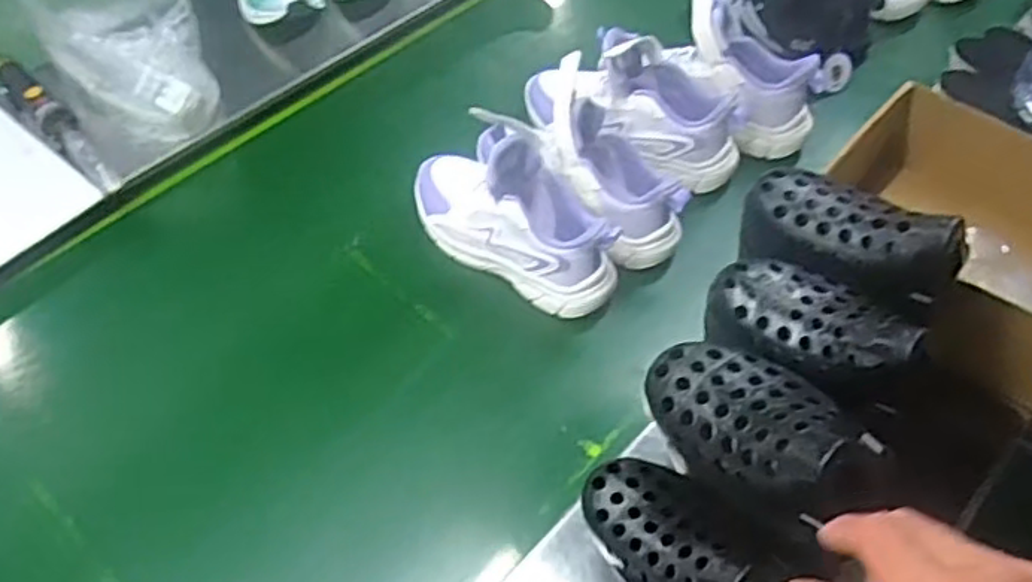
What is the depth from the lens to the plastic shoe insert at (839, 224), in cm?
61.4
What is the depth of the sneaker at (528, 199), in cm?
79.3
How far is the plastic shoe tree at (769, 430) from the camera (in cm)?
48.6
